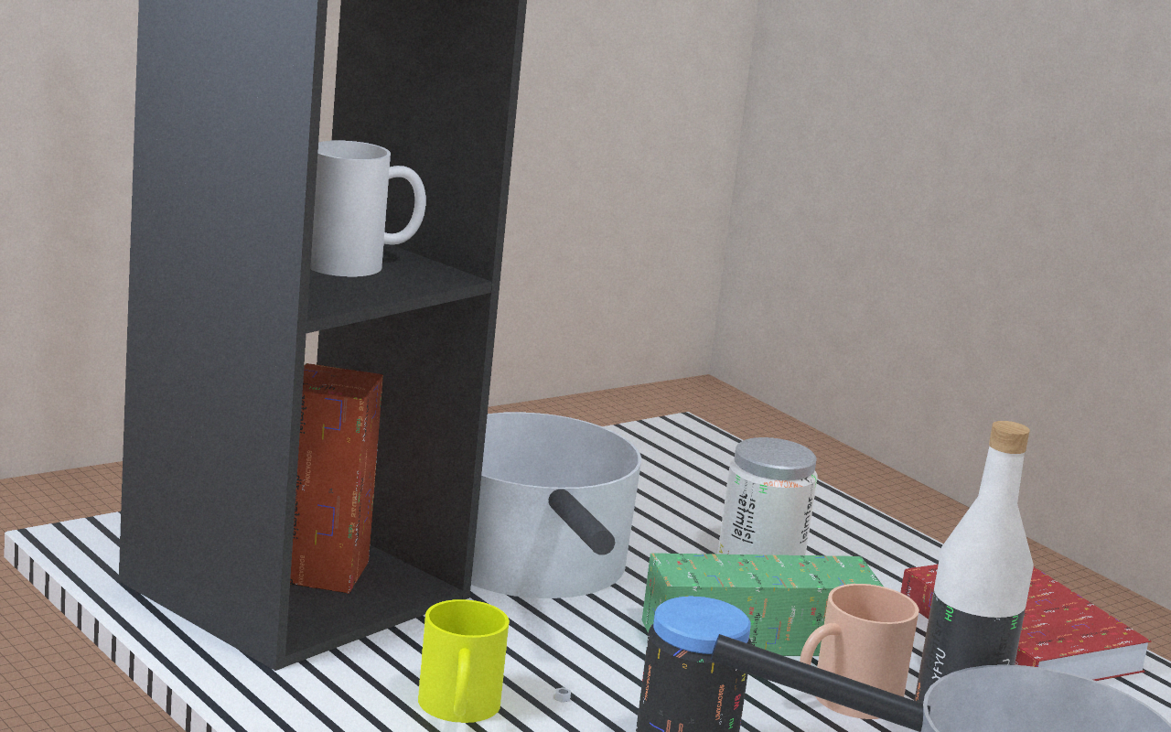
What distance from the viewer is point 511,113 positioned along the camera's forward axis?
1.791 metres

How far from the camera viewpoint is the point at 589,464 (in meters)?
2.106

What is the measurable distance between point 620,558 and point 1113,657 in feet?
1.561

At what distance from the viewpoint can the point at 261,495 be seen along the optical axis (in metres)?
1.740

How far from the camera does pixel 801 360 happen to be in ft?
17.213

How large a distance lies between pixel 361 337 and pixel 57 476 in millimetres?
2659

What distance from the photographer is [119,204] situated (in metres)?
4.353

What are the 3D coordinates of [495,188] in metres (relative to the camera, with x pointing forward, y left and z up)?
(1.814, 0.080, 0.156)

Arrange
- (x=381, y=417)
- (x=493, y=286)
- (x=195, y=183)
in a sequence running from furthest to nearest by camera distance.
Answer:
(x=381, y=417), (x=493, y=286), (x=195, y=183)

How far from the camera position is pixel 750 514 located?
2.021 meters

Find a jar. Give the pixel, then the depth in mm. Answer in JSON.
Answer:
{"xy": [768, 499], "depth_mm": 2010}

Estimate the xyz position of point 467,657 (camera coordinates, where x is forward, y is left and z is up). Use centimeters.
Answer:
(168.1, 9.7, -23.8)

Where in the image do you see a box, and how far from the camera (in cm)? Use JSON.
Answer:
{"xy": [335, 477], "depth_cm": 187.0}

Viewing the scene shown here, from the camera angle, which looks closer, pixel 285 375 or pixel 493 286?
pixel 285 375

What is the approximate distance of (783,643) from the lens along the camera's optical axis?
189.6 cm

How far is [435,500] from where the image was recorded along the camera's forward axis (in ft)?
6.359

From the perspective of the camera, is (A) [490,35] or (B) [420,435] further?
(B) [420,435]

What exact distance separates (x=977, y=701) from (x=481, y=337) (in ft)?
1.782

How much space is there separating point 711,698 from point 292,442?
404mm
